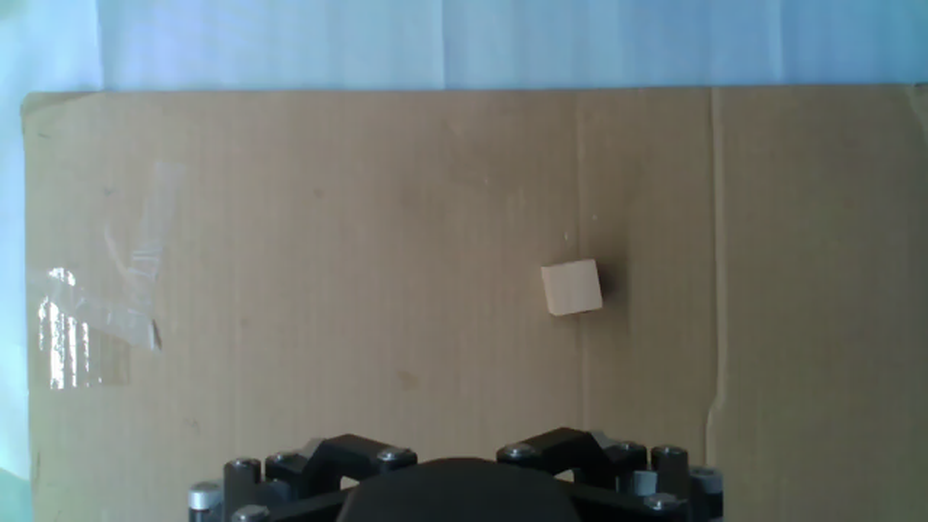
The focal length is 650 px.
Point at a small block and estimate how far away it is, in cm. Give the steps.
Location: (572, 277)
Edges: (545, 292), (598, 283)
Apparent size = sqrt((598 - 545)^2 + (292 - 283)^2) = 54 px
Physical size: about 3.3 cm
Distance from the camera = focal length * physical size / apparent size = 650 * 3.3 / 54 = 39.7 cm
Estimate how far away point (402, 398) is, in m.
0.42
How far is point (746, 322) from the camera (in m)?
0.42
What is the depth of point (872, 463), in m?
0.42
